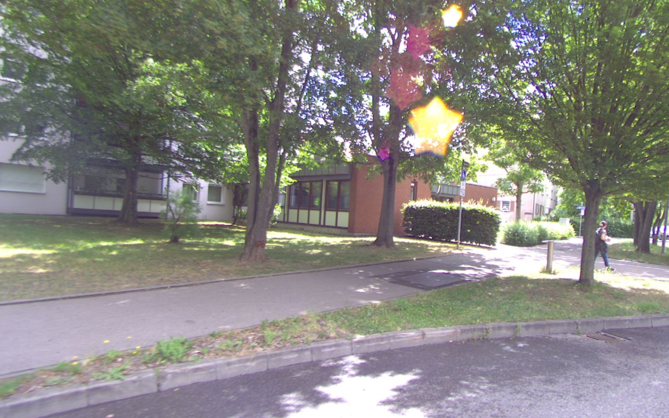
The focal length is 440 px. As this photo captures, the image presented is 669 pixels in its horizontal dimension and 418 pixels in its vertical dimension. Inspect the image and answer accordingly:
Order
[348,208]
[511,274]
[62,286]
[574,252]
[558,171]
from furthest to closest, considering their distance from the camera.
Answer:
[348,208], [574,252], [511,274], [558,171], [62,286]

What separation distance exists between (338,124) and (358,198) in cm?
1213

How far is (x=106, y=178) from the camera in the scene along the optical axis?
28254 millimetres

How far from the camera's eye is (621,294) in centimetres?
808

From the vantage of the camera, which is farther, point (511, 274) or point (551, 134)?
point (511, 274)

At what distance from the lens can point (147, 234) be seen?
16.1 metres

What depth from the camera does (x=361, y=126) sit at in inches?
398

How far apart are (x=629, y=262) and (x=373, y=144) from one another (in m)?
11.8

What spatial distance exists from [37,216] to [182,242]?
12.4 m

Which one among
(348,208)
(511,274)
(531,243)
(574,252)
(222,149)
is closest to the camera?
(511,274)

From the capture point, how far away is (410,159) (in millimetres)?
15514

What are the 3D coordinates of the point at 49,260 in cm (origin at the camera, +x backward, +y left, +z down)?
(-915, 570, 100)

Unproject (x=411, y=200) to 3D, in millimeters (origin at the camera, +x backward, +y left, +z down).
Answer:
(-21361, -3770, -384)

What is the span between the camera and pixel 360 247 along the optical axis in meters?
14.8

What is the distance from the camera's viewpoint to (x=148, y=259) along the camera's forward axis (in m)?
10.2

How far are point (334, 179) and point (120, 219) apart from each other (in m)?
10.0

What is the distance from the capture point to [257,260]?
32.5 ft

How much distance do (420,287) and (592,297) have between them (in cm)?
308

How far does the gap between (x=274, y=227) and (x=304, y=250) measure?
974 cm

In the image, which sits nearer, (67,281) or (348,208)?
(67,281)

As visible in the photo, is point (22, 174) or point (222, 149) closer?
point (222, 149)

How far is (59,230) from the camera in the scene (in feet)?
52.1

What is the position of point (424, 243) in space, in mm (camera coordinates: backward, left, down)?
(-17487, -3640, 1334)
